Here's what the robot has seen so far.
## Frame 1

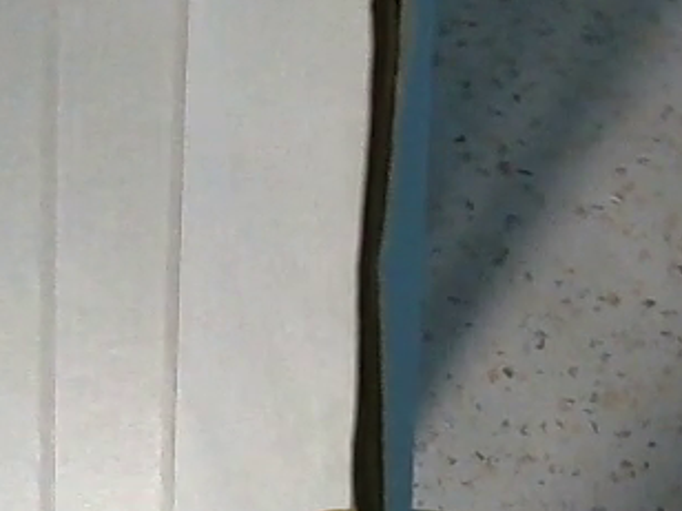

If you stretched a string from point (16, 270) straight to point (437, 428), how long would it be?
10.7 cm.

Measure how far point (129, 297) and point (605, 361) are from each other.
11.5 cm.

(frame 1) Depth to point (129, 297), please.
21.0 cm.

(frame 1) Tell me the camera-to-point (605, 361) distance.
20.5 cm.

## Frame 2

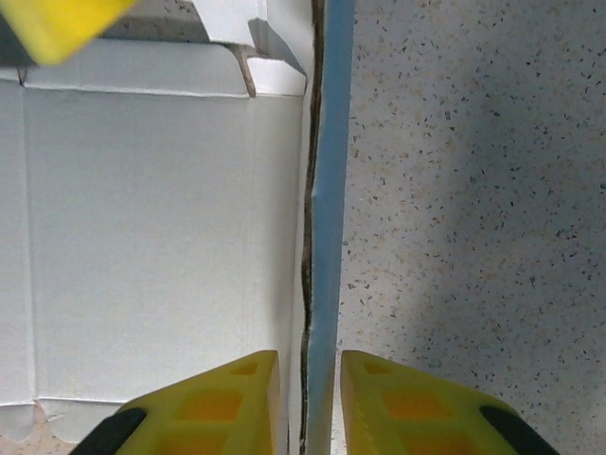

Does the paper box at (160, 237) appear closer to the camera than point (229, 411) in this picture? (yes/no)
No.

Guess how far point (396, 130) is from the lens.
21.2 cm.

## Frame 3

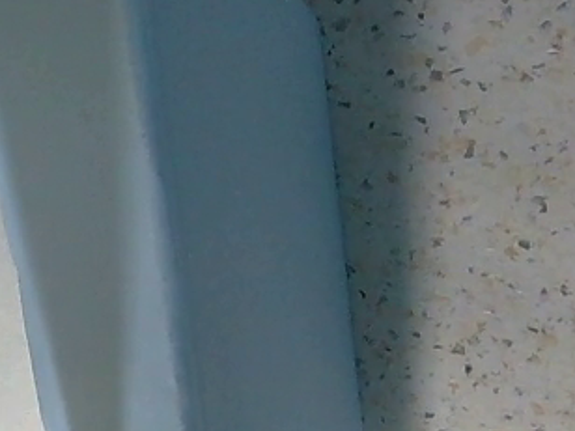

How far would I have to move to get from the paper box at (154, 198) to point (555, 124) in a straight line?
13.8 cm.

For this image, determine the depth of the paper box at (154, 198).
8.3 cm.

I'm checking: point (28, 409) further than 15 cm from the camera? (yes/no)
Yes.

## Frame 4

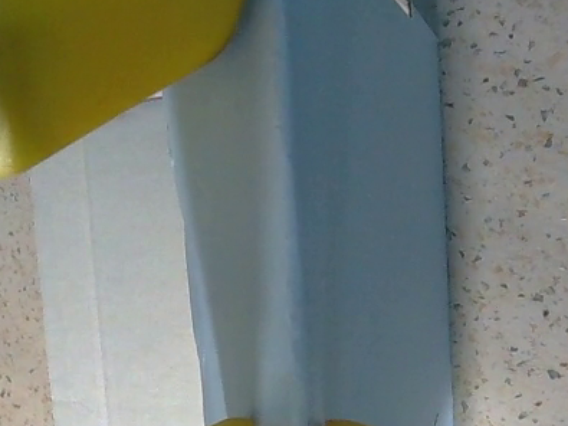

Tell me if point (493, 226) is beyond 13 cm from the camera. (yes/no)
Yes.

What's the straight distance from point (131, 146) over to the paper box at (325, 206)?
17.6 cm.

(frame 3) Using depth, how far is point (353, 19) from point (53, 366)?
14.5 cm.

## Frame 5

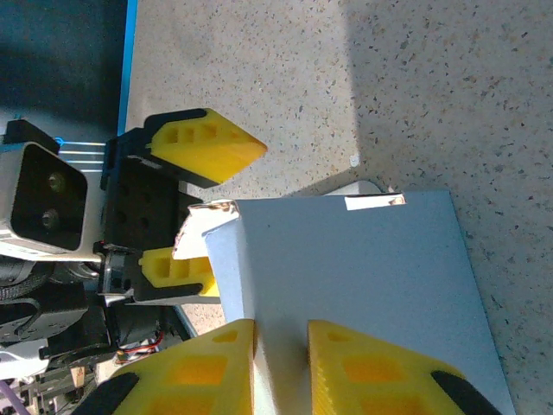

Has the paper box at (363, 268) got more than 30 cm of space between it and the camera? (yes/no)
No.

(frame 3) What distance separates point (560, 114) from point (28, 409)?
18.2 cm.

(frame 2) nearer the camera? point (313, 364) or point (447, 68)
Point (313, 364).

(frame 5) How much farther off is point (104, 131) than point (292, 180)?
36.3 cm.

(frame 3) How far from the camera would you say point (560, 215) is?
19.3 cm.

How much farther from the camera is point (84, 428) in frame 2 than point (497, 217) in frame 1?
3.6 cm.

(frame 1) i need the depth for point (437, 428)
20.8 cm.

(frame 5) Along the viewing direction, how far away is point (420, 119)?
18.5 cm.

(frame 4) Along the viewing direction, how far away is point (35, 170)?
27.6 cm.

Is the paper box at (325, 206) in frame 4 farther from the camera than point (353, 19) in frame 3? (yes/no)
No.

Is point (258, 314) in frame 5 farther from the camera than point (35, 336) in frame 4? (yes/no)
No.

